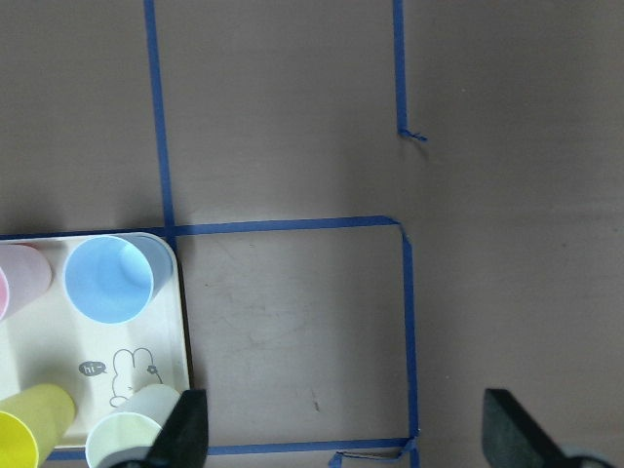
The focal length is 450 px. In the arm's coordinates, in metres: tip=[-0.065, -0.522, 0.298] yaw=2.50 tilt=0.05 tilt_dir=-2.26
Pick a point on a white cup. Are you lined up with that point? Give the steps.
White cup: at (122, 436)
Going straight down, the gripper lands at: (328, 273)
Gap right in the picture ≈ -0.210 m
Gap up in the picture ≈ -0.155 m
Picture right, in the arm's axes = (cos(yaw), sin(yaw)) = (cos(2.50), sin(2.50)) = (-0.801, 0.598)
Picture up, in the arm's axes = (-sin(yaw), cos(yaw)) = (-0.598, -0.801)
Move = gap right × picture right + gap up × picture up = -0.210 × (-0.801, 0.598) + (-0.155) × (-0.598, -0.801) = (0.261, -0.001) m
Target = tip + move = (-0.065, -0.522) + (0.261, -0.001) = (0.196, -0.523) m
Length of the move = √(0.261² + (-0.001)²) = 0.261 m
Lined up (within 0.02 m)? 0.261 ≥ 0.02, so no
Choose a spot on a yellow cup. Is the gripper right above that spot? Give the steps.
Yellow cup: at (37, 414)
Going straight down, the gripper lands at: (328, 273)
Gap right in the picture ≈ -0.271 m
Gap up in the picture ≈ -0.116 m
Picture right, in the arm's axes = (cos(yaw), sin(yaw)) = (cos(2.50), sin(2.50)) = (-0.801, 0.598)
Picture up, in the arm's axes = (-sin(yaw), cos(yaw)) = (-0.598, -0.801)
Move = gap right × picture right + gap up × picture up = -0.271 × (-0.801, 0.598) + (-0.116) × (-0.598, -0.801) = (0.286, -0.069) m
Target = tip + move = (-0.065, -0.522) + (0.286, -0.069) = (0.221, -0.591) m
Length of the move = √(0.286² + (-0.069)²) = 0.294 m
Lined up (within 0.02 m)? 0.294 ≥ 0.02, so no
